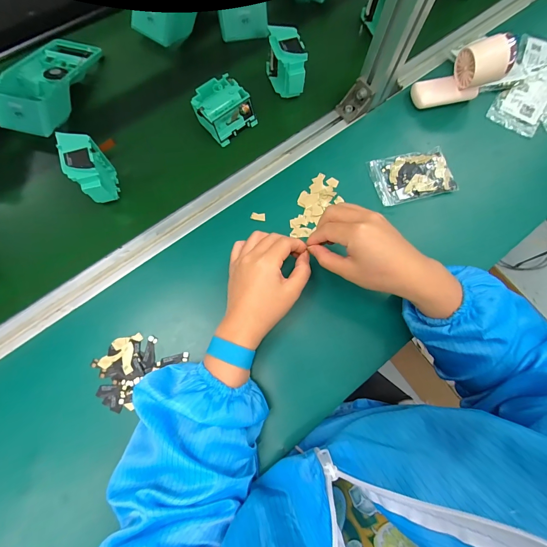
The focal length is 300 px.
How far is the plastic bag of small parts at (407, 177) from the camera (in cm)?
44.5
